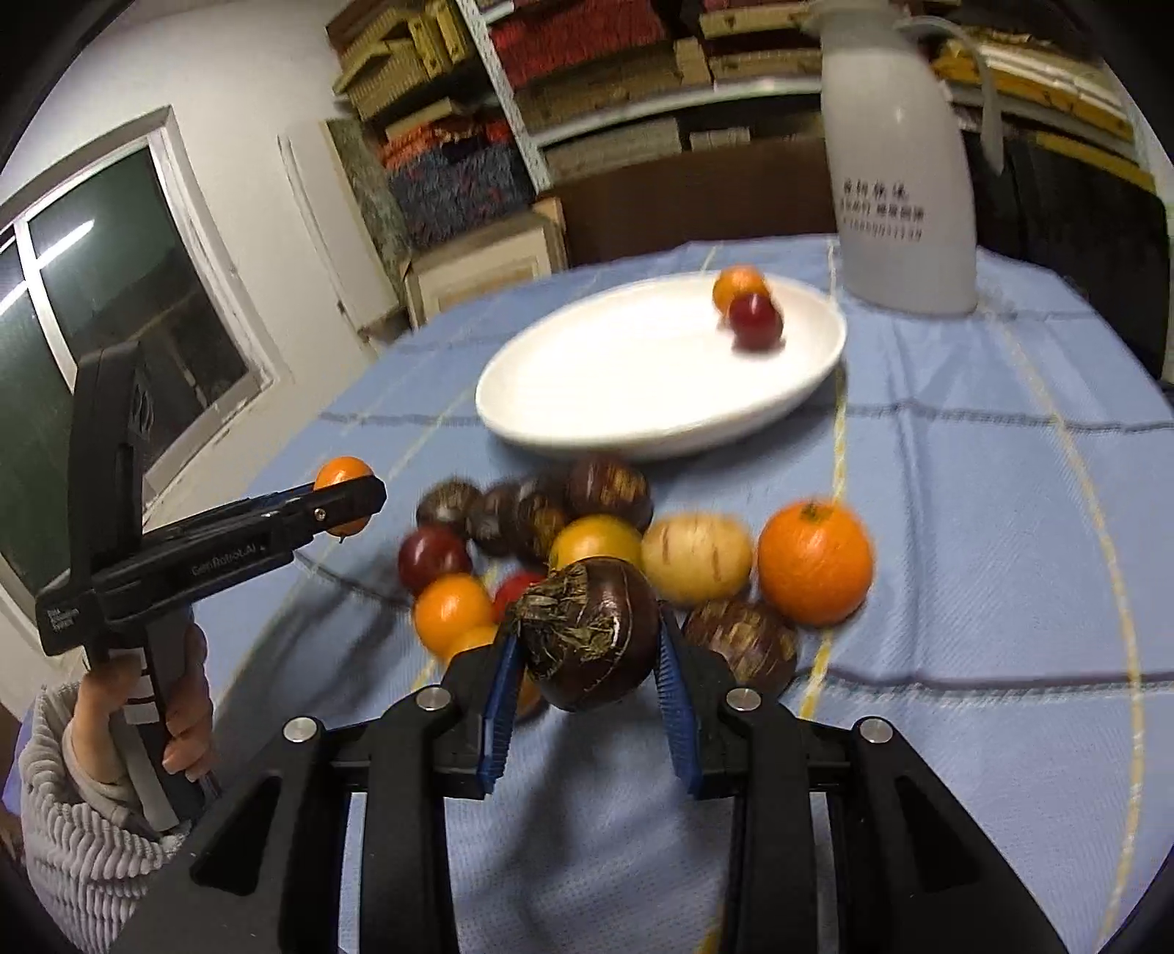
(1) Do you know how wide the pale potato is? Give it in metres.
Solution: 0.040 meters
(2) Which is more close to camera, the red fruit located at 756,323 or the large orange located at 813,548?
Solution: The large orange
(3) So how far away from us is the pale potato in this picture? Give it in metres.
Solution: 0.149 meters
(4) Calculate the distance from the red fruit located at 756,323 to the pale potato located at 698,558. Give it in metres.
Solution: 0.193 meters
